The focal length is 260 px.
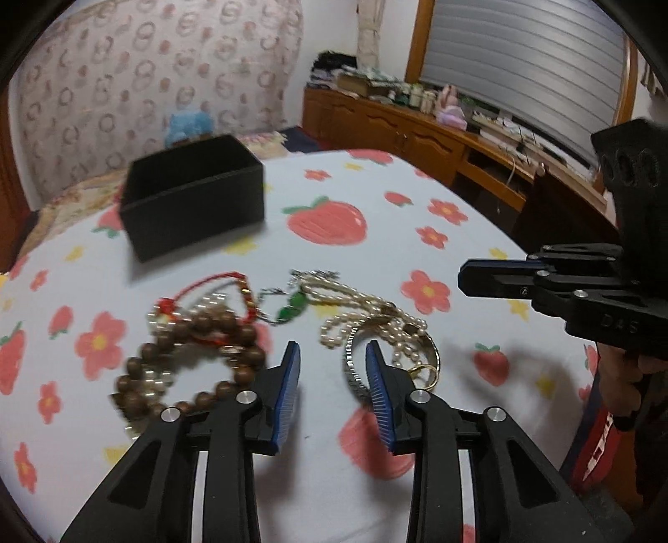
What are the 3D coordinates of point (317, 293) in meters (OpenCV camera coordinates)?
(-0.012, 0.007, 0.180)

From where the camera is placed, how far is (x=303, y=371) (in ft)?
0.48

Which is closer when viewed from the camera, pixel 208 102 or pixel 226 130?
pixel 208 102

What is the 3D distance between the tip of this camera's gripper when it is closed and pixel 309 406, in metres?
0.04

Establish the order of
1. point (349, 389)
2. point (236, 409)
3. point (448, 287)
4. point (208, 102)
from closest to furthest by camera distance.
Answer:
point (236, 409)
point (349, 389)
point (448, 287)
point (208, 102)

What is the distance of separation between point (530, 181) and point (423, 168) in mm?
599

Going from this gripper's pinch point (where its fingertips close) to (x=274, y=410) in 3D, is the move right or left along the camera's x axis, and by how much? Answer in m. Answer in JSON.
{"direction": "left", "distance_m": 0.019}

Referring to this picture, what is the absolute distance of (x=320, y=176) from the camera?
0.31 m

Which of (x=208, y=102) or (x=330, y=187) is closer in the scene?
(x=330, y=187)

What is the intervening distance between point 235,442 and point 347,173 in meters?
0.34

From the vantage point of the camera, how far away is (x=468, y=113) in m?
1.14

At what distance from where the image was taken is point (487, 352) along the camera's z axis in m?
0.17

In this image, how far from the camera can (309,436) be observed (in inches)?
4.70

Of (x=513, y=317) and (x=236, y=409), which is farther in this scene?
(x=513, y=317)

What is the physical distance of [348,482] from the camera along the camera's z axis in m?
0.10

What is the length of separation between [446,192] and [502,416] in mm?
348

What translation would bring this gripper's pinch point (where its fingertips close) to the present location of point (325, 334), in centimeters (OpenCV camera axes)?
(-0.5, -0.3, 3.2)

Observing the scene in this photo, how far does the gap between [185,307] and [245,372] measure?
0.07 metres

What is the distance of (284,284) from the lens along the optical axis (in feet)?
0.61

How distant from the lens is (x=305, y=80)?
5.538ft

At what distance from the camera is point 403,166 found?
379 mm

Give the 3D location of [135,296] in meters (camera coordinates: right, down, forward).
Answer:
(-0.155, 0.009, 0.158)

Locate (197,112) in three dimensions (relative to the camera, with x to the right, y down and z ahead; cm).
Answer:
(-102.9, -129.7, 141.3)

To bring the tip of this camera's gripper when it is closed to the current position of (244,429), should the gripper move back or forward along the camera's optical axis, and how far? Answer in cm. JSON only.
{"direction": "back", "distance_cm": 6.4}

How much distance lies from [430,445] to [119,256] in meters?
0.27

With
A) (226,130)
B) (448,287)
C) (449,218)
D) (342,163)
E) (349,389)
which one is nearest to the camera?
(349,389)

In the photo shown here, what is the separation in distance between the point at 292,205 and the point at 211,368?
182 millimetres
